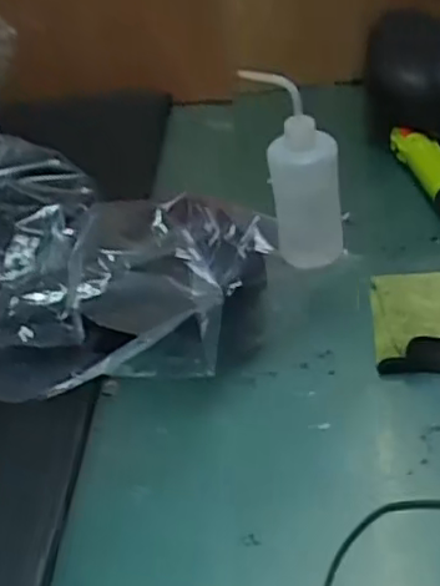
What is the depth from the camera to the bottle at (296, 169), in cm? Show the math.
Edge pixels: (278, 74), (325, 266)
True span across the view ≈ 21.6 cm
Span in the image = √((325 − 278)² + (266 − 74)²) = 198 px
Focal length ≈ 730 px
Distance from the camera = focal length × true span ÷ span in the image = 730 × 21.6 ÷ 198 = 79.6 cm
